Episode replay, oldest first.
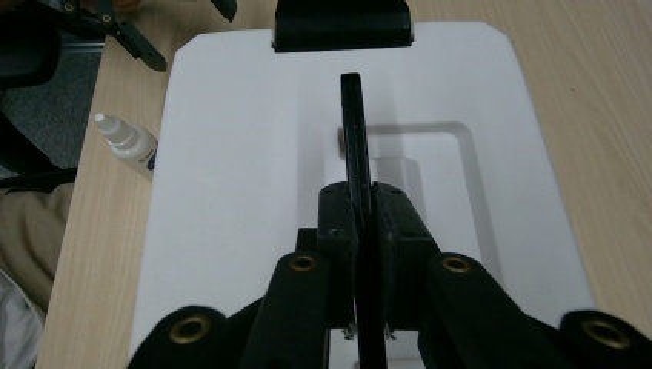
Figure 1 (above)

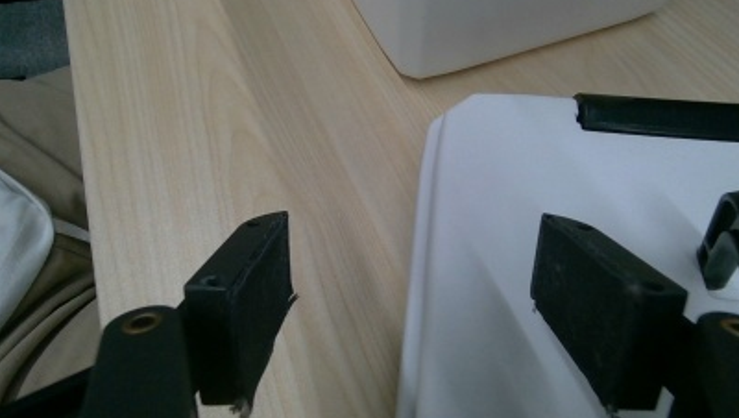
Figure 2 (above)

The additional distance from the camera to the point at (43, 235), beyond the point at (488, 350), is 14.1 cm.
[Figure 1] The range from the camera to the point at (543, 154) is 14.6 cm.
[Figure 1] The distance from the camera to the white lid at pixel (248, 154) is 13.6 cm.
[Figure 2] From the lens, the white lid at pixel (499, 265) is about 12.4 cm away.
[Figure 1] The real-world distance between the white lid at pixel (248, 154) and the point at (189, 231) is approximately 3.8 cm.
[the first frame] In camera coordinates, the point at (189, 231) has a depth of 11.9 cm.
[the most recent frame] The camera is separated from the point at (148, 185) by 17.4 cm.
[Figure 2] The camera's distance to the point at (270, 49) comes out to 21.2 cm.
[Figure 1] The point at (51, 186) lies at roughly 45.2 cm from the camera.
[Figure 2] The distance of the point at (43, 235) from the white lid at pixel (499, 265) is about 28.0 cm.
